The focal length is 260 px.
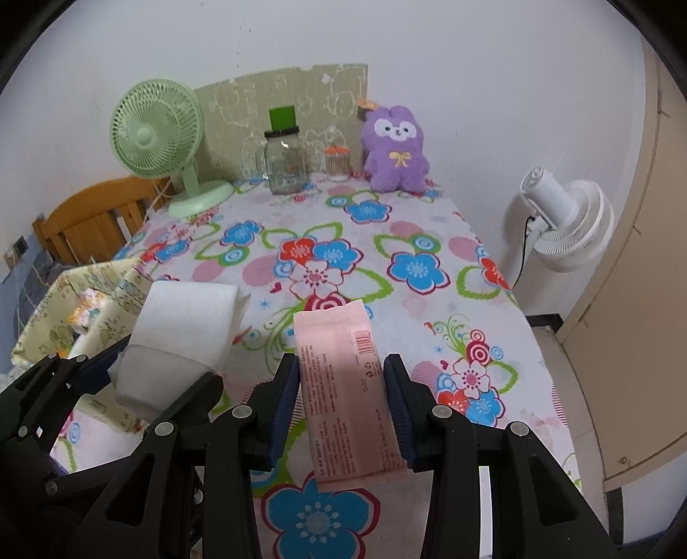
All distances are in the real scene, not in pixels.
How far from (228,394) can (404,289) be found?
0.220 meters

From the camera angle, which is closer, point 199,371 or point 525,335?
point 199,371

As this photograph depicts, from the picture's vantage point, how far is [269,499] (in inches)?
5.87

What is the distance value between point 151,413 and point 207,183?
64.3cm

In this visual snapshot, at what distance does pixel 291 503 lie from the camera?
147 mm

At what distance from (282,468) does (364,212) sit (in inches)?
15.70

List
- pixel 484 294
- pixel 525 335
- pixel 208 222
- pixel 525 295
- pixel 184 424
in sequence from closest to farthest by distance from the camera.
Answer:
pixel 184 424
pixel 525 335
pixel 484 294
pixel 208 222
pixel 525 295

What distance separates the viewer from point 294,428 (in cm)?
19.3

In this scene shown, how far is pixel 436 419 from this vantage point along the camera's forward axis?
7.1cm

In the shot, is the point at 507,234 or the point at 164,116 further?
the point at 507,234

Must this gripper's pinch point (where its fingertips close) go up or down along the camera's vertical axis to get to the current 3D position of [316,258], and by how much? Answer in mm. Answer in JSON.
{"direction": "up", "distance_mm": 85}

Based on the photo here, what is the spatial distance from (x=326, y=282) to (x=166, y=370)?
0.228 meters

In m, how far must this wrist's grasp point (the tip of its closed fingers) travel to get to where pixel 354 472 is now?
0.053

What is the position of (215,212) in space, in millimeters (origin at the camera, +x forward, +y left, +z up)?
(490, 263, 172)

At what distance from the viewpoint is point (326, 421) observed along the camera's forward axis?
0.337 ft

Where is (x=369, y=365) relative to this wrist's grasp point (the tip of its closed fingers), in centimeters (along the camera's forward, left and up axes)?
(-1.3, -1.2, 0.5)

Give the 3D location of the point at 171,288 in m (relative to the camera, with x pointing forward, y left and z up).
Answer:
(0.132, 0.100, 0.003)

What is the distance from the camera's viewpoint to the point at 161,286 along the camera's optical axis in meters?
0.133

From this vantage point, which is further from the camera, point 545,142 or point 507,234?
point 507,234

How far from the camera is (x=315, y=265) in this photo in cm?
34.0

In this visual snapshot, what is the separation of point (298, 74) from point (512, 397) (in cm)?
69.6

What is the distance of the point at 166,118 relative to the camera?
1.023 ft

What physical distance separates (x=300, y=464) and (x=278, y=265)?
9.74 inches

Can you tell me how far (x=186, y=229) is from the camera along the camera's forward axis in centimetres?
44.9

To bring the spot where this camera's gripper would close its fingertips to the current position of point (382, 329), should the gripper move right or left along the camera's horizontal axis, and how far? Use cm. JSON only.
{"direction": "right", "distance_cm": 4.0}

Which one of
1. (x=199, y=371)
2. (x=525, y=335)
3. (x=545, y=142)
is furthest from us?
(x=545, y=142)

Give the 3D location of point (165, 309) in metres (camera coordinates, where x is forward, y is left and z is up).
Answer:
(0.124, 0.098, -0.008)
